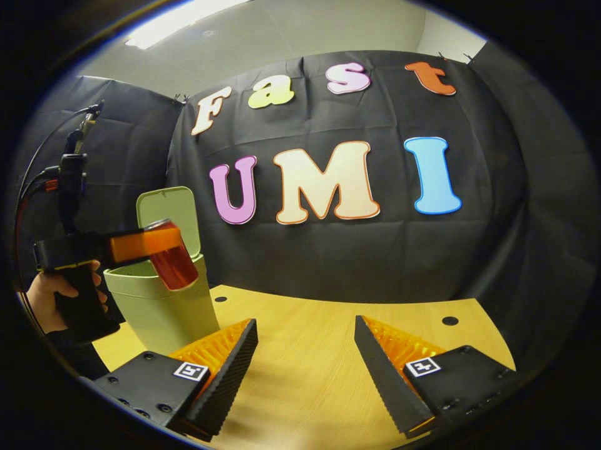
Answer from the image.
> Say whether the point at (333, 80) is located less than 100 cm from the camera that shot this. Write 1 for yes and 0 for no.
1
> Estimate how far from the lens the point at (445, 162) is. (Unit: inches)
It's about 20.5 in away.
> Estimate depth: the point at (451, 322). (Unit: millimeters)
It's 405 mm away.
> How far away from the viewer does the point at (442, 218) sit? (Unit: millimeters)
Its depth is about 539 mm.
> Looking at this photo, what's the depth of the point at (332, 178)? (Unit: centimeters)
The point at (332, 178) sits about 67.4 cm away.
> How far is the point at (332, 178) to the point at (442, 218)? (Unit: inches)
~16.3 in
